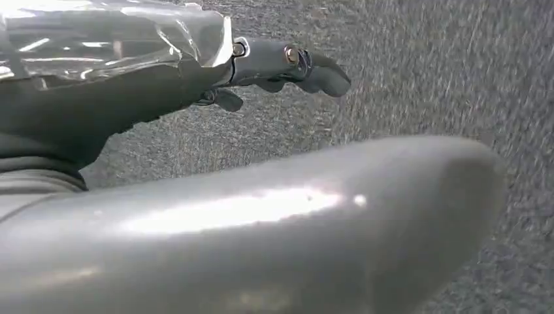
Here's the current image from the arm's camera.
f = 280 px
point (361,66) distance from viewpoint: 53.8 cm
point (388,104) distance from viewpoint: 52.3 cm
point (249,104) distance from viewpoint: 64.8 cm
point (464,26) distance from viewpoint: 46.4 cm
point (377,41) distance from viewpoint: 52.3 cm
